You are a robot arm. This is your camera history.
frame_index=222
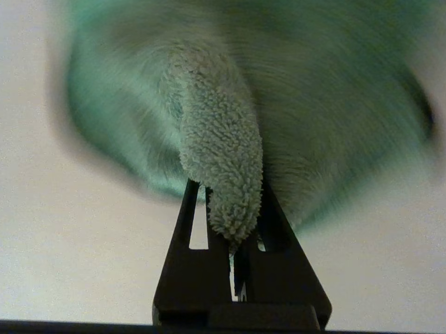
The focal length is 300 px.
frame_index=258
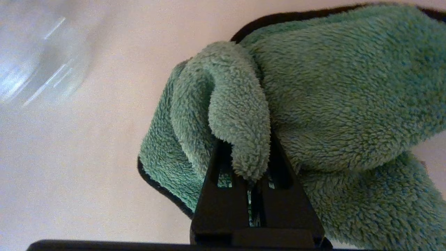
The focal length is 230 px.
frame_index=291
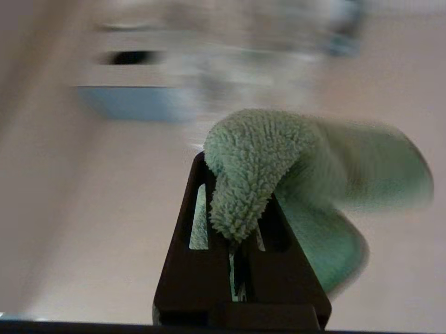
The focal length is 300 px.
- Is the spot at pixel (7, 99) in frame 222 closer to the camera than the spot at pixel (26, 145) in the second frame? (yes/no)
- yes
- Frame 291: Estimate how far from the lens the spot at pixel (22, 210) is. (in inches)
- 14.9 inches
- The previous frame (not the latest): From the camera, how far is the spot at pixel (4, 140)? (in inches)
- 9.1 inches
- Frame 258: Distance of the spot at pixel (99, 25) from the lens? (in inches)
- 7.6 inches
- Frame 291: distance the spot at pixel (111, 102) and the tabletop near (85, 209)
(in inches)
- 6.4 inches
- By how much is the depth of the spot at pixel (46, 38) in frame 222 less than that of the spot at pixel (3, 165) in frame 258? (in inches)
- 2.5 inches
